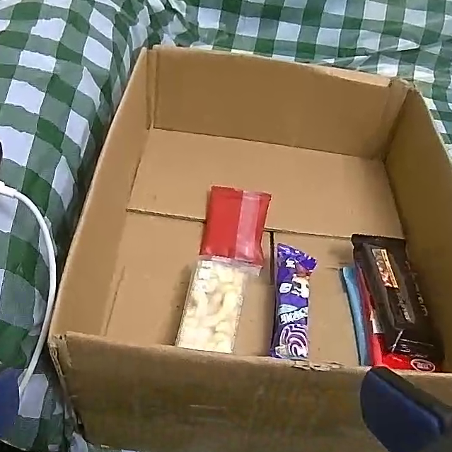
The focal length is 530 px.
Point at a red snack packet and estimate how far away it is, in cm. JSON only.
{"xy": [236, 213], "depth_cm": 46.4}
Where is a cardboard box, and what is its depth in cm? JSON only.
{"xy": [346, 152], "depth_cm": 55.3}
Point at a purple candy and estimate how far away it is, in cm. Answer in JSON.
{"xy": [296, 267], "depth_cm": 41.3}
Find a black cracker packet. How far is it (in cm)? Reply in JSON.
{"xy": [382, 257], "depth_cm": 41.6}
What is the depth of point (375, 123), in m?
0.521
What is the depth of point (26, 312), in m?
0.297
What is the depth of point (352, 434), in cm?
30.9
